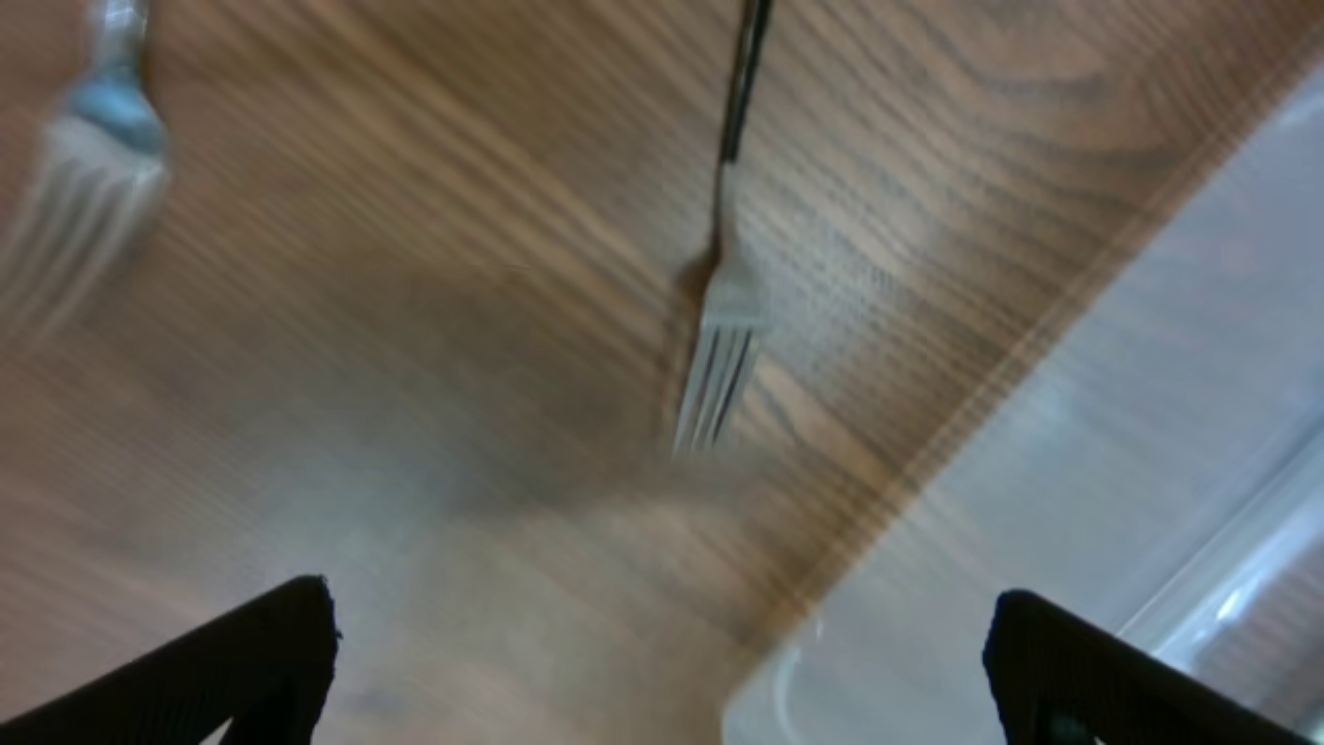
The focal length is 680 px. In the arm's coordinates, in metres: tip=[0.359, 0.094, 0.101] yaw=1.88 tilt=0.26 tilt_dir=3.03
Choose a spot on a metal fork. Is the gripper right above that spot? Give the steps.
Metal fork: pixel (733, 321)
Spot straight below the gripper: (622, 409)
Gap right in the picture ≈ 0.033 m
Gap up in the picture ≈ 0.026 m
Picture right, in the arm's axes = (cos(yaw), sin(yaw)) = (cos(1.88), sin(1.88)) = (-0.304, 0.953)
Picture up, in the arm's axes = (-sin(yaw), cos(yaw)) = (-0.953, -0.304)
Move = gap right × picture right + gap up × picture up = 0.033 × (-0.304, 0.953) + 0.026 × (-0.953, -0.304) = (-0.035, 0.024) m
Target = tip + move = (0.359, 0.094) + (-0.035, 0.024) = (0.324, 0.118) m
Distance to move = √((-0.035)² + 0.024²) = 0.042 m
Lined up (within 0.02 m)? 0.042 ≥ 0.02, so no
